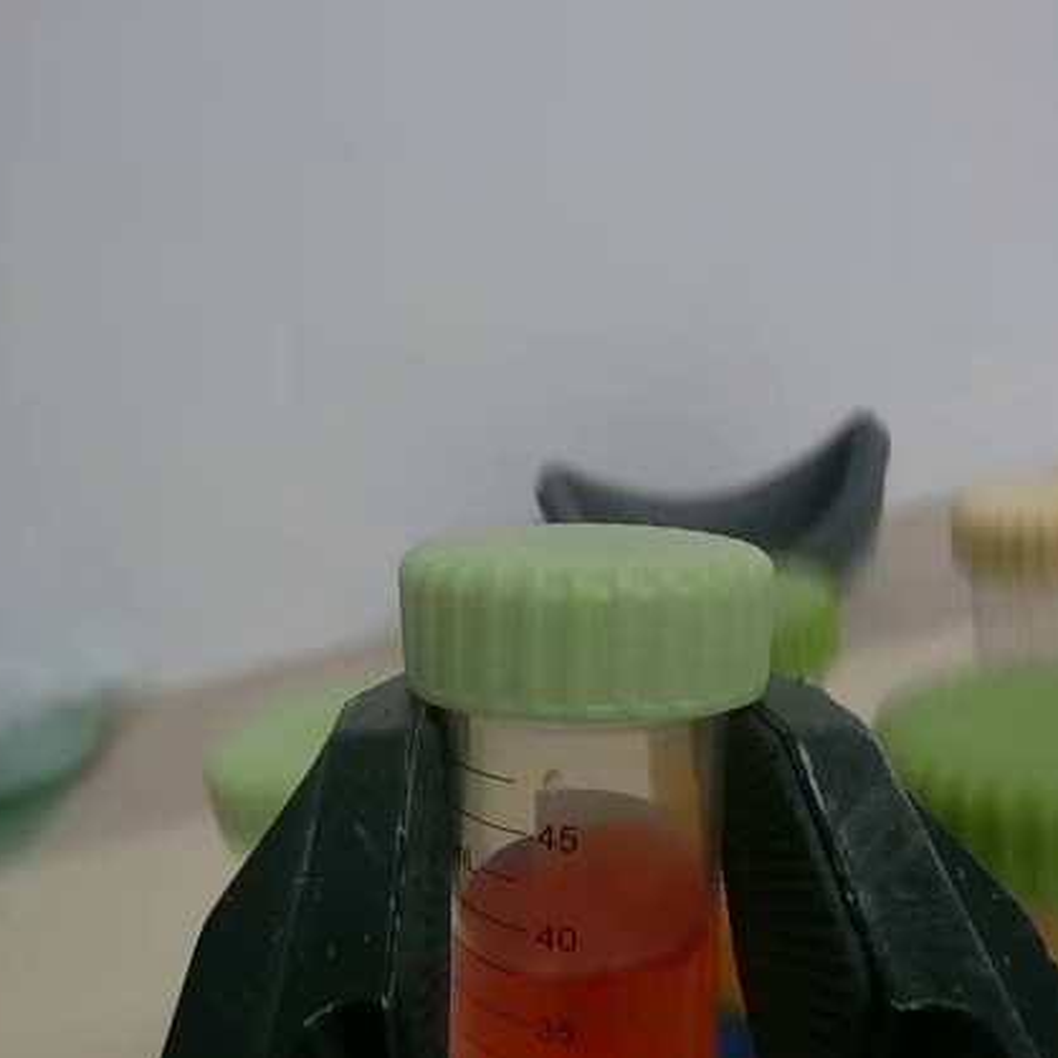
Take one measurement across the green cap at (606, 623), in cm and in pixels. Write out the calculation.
True size: about 3.0 cm
Edges: (403, 623), (770, 623)
Size in pixels = 770 - 403 = 367 px
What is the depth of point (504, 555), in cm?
8.1
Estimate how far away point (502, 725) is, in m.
0.081
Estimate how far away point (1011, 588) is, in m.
0.180
